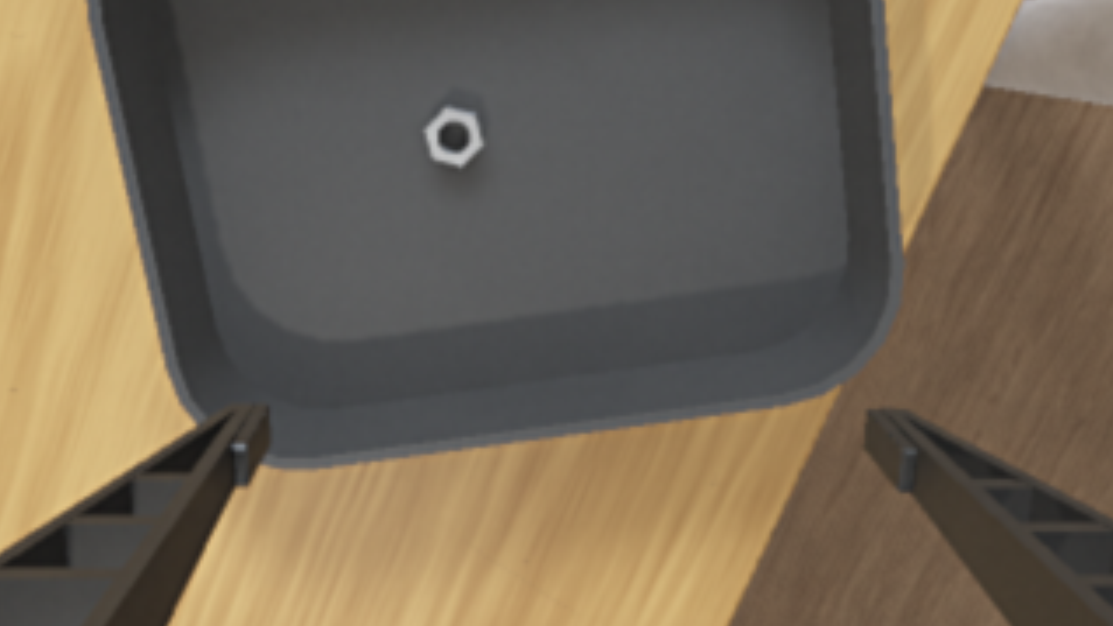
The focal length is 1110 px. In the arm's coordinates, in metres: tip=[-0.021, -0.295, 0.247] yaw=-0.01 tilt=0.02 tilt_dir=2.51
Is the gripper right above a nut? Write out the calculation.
Nut: at (453, 155)
Spot straight below the gripper: (536, 159)
Error right in the picture ≈ -0.032 m
Error up in the picture ≈ 0.003 m
Picture right, in the arm's axes = (cos(yaw), sin(yaw)) = (cos(-0.01), sin(-0.01)) = (1.000, -0.010)
Picture up, in the arm's axes = (-sin(yaw), cos(yaw)) = (0.010, 1.000)
Move = error right × picture right + error up × picture up = -0.032 × (1.000, -0.010) + 0.003 × (0.010, 1.000) = (-0.032, 0.003) m
New position = tip + move = (-0.021, -0.295) + (-0.032, 0.003) = (-0.053, -0.292) m
Length of the move = √((-0.032)² + 0.003²) = 0.032 m
Lined up (within 0.02 m)? 0.032 ≥ 0.02, so no
